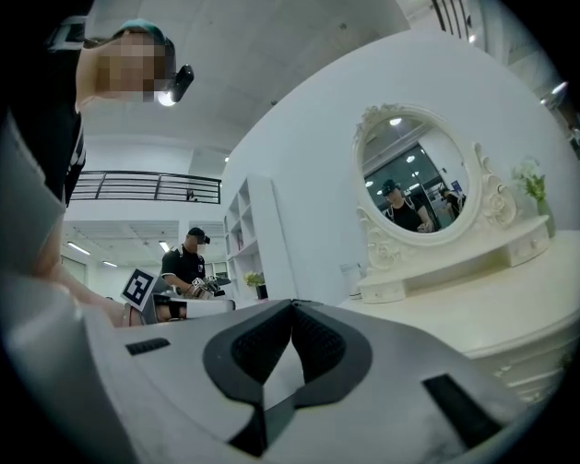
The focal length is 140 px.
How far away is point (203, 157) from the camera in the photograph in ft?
13.13

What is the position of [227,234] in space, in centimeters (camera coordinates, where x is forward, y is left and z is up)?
(172.9, 82.1, -3.7)

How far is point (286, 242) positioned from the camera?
1.18 m

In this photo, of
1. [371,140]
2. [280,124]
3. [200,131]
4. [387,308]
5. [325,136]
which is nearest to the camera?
[387,308]

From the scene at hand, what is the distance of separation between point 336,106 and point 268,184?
0.89 meters

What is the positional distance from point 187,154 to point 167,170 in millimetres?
912

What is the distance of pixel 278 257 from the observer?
42.80 inches

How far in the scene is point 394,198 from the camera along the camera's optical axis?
1.784 feet

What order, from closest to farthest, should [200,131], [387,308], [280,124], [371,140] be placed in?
[387,308], [371,140], [280,124], [200,131]

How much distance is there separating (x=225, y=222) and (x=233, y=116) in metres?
4.22

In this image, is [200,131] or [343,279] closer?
[343,279]

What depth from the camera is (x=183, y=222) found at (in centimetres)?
252.7

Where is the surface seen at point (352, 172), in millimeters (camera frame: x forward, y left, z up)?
(649, -324, 305)

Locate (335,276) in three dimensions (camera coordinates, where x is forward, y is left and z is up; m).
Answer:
(0.808, -0.277, -0.272)

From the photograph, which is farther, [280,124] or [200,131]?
[200,131]

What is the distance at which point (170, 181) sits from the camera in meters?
2.67

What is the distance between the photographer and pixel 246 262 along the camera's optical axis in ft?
5.16

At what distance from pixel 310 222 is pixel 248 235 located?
0.64 m

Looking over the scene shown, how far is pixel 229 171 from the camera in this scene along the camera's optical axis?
9.004ft

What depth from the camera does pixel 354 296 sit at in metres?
0.59

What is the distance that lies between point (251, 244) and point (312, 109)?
126.8 cm

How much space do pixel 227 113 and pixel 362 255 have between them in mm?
5419

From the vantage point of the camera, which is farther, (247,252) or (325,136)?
(247,252)
